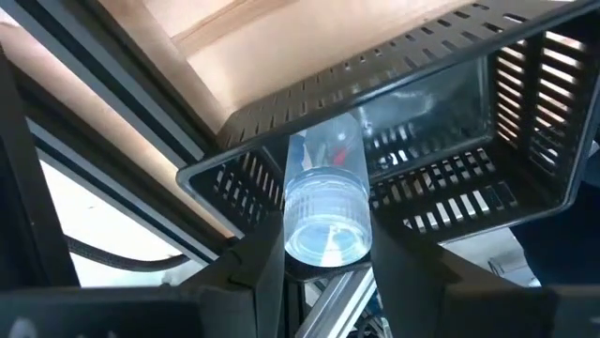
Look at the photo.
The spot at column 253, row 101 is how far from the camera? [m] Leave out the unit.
0.163
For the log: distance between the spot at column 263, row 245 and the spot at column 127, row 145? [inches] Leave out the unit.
5.3
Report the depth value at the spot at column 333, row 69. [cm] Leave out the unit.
14.5
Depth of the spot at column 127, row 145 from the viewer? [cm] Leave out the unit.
17.1
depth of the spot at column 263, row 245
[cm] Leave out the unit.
7.7
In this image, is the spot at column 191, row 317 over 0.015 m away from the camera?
Yes
